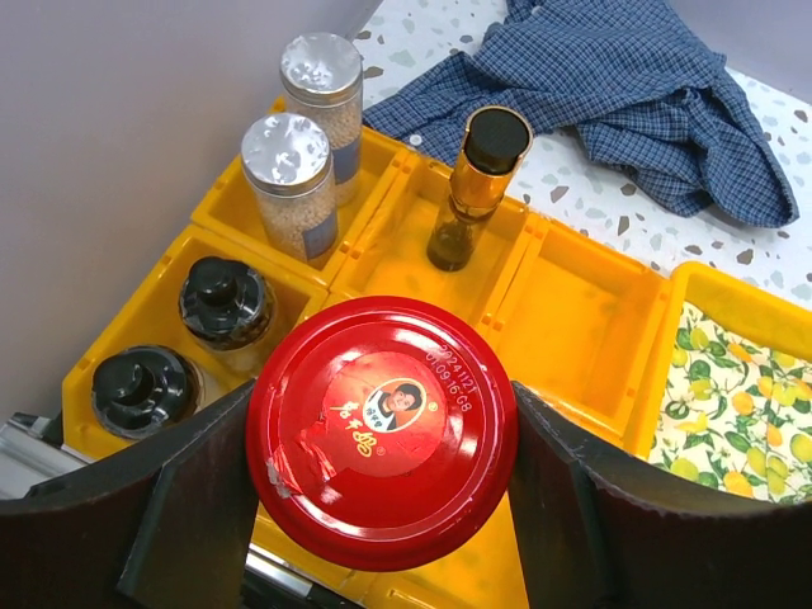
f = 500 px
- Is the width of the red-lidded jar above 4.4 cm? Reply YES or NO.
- YES
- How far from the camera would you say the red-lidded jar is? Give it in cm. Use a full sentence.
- The camera sees the red-lidded jar at a depth of 11.1 cm.
